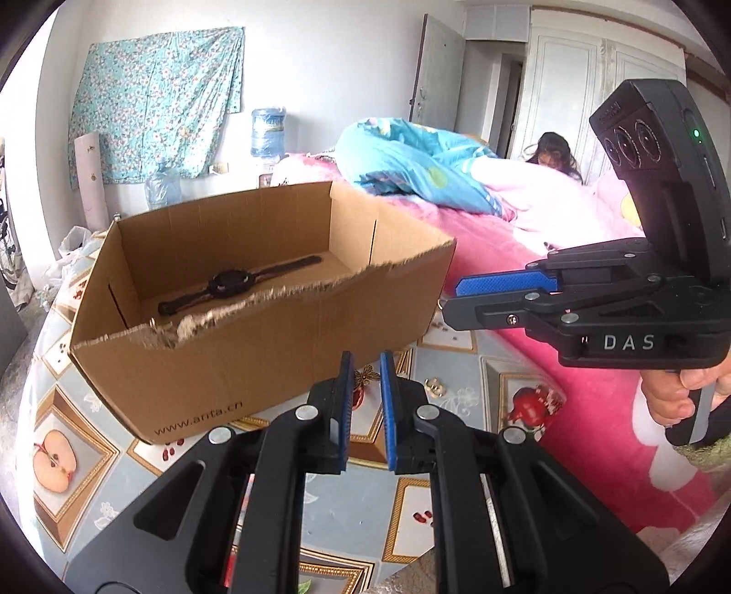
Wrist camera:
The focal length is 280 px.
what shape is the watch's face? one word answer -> Round
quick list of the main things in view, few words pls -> cardboard box, watch, bed, water jugs, curtain, grippers, person
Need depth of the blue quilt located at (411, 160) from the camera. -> approx. 53.1 centimeters
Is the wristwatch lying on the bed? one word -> No
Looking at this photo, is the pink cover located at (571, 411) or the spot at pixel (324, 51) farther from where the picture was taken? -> the spot at pixel (324, 51)
